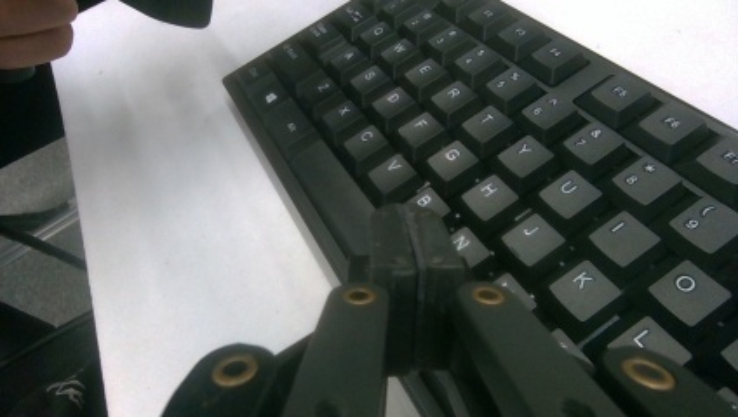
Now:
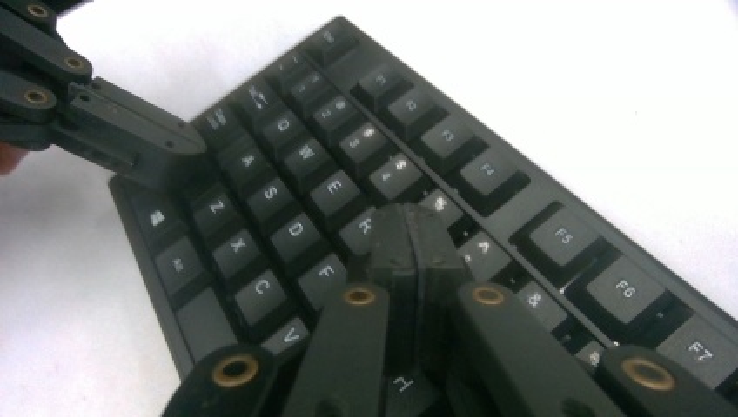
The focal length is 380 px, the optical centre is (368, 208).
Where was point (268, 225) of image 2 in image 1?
[369, 97]
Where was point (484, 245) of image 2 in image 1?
[553, 101]
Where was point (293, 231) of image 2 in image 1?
[390, 100]
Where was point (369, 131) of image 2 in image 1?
[453, 32]
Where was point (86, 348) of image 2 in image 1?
[202, 202]
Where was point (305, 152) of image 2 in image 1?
[398, 48]
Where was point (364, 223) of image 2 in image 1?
[451, 92]
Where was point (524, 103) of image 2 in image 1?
[579, 27]
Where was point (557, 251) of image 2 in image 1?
[614, 101]
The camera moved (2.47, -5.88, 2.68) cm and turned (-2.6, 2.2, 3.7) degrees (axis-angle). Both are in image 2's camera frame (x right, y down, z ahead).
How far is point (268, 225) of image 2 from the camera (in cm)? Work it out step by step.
In image 1: (369, 97)
Lens distortion: small
Corrected for the turn = (369, 97) rotated by (2.6, -2.2, -3.7) degrees = (346, 79)
Shift in y = 79 - 225 = -146 px
Pixels from centre = 79 - 208 = -129 px
Depth = (focal length * move down - pixels from centre * move ahead) / shift = (380 * (-5.88) - (-129) * 2.68) / (-146) = (-2234.4 - (-345.72)) / (-146) = -1888.68 / (-146) = 12.9 cm
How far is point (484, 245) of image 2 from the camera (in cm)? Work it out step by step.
In image 1: (553, 101)
Lens distortion: small
Corrected for the turn = (553, 101) rotated by (2.6, -2.2, -3.7) degrees = (530, 73)
Shift in y = 73 - 245 = -172 px
Pixels from centre = 73 - 208 = -135 px
Depth = (focal length * move down - pixels from centre * move ahead) / shift = (380 * (-5.88) - (-135) * 2.68) / (-172) = (-2234.4 - (-361.8)) / (-172) = -1872.6 / (-172) = 10.9 cm
